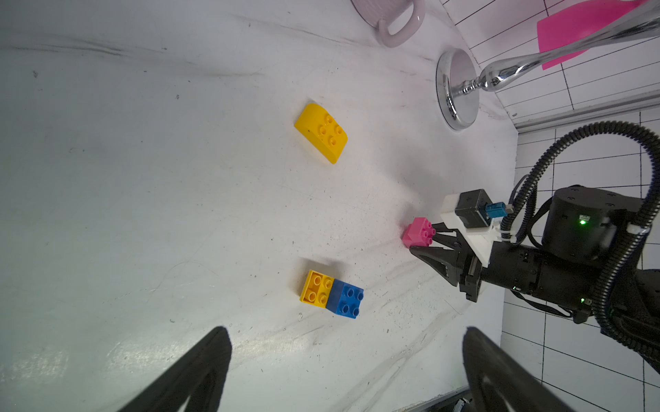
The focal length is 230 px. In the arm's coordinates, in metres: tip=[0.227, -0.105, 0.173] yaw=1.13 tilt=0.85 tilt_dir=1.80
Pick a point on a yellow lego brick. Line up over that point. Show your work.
Yellow lego brick: pixel (317, 125)
Spot straight below the gripper: (227, 268)
Offset right in the image ≈ 0.086 m
Offset up in the image ≈ 0.139 m
Image right, in the arm's axes = (cos(yaw), sin(yaw)) = (cos(1.13), sin(1.13)) = (0.427, 0.904)
Image up, in the arm's axes = (-sin(yaw), cos(yaw)) = (-0.904, 0.427)
Move = offset right × image right + offset up × image up = 0.086 × (0.427, 0.904) + 0.139 × (-0.904, 0.427) = (-0.089, 0.137) m
Goal = tip + move = (0.227, -0.105) + (-0.089, 0.137) = (0.138, 0.032) m
Length of the move = √((-0.089)² + 0.137²) = 0.163 m
Lined up already (within 0.02 m)? 0.163 ≥ 0.02, so no
